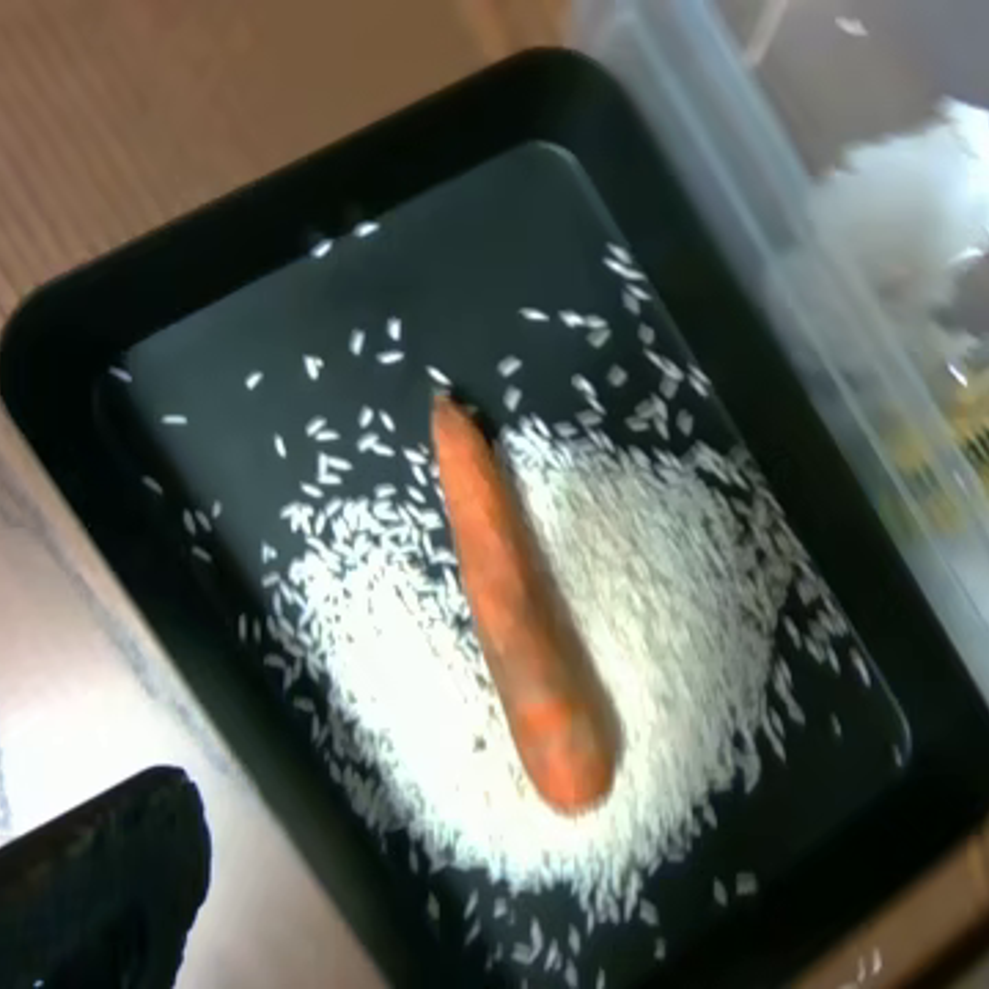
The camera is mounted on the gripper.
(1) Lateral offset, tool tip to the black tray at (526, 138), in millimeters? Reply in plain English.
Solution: 31 mm left.
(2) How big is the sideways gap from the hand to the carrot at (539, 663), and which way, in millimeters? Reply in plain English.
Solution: Roughly 23 mm left.
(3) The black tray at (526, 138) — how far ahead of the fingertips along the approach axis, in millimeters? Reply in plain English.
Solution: Around 241 mm to go.
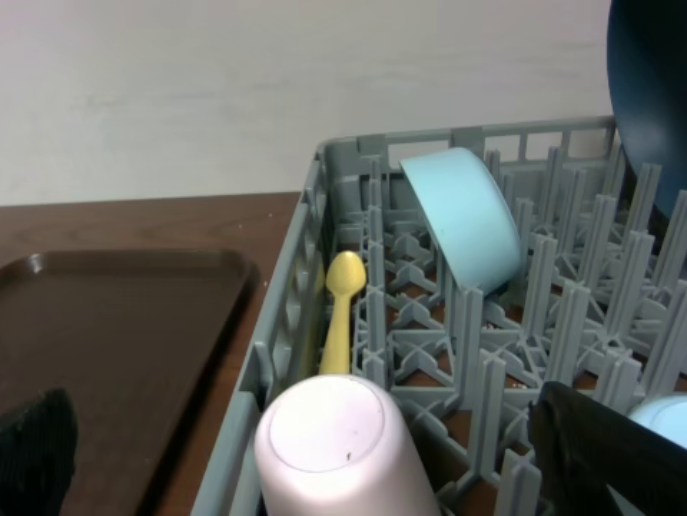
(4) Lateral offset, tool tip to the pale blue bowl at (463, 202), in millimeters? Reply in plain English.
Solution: 106 mm right.
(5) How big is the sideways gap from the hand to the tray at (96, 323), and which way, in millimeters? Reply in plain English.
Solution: Roughly 184 mm left.
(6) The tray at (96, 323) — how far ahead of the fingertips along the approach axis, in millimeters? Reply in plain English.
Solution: Around 288 mm to go.
